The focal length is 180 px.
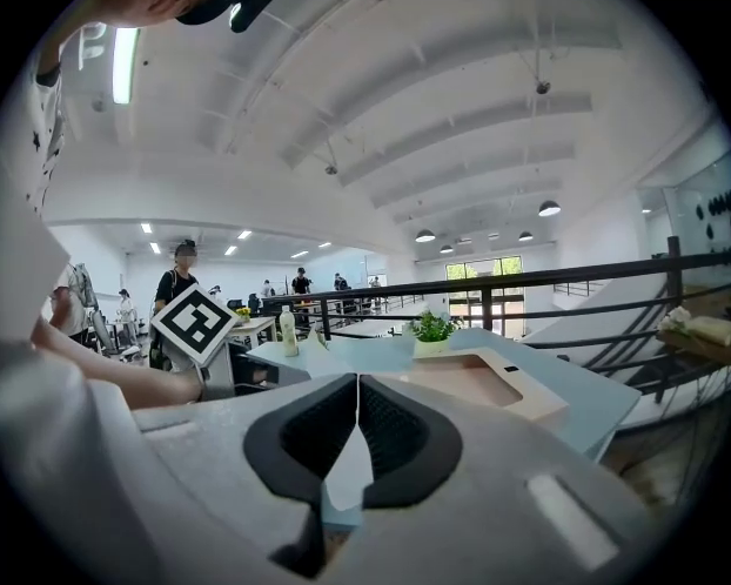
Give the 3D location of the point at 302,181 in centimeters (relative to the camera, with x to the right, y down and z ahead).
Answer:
(-138.5, -246.7, 343.3)

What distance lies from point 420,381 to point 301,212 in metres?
3.949

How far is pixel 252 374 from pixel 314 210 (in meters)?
4.219

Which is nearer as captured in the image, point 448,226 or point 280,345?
point 280,345

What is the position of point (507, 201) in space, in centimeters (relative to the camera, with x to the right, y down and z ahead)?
(449.5, -285.0, 441.5)

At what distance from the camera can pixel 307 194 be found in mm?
3568

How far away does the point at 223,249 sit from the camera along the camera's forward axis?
5.130 meters

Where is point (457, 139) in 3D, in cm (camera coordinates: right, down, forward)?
(185.6, -303.2, 264.7)

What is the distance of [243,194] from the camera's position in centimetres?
252.3

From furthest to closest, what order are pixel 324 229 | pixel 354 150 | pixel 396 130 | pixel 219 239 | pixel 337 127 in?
pixel 219 239 > pixel 324 229 > pixel 354 150 > pixel 396 130 > pixel 337 127

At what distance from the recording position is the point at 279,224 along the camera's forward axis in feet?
10.332

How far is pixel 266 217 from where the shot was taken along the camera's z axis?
2.931 m

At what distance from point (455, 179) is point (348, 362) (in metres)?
4.993

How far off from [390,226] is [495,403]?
246.33 inches

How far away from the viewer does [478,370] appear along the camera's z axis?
0.445 m

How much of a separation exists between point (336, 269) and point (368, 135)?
404.9cm

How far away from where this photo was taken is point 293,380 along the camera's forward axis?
0.639 feet

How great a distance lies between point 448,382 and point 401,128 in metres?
3.843

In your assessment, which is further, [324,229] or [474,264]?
[474,264]

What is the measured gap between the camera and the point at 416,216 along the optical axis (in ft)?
18.358

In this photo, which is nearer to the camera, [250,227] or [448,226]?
[250,227]

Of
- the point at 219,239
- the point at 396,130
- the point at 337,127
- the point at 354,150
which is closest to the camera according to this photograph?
the point at 337,127

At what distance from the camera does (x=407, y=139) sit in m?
2.787
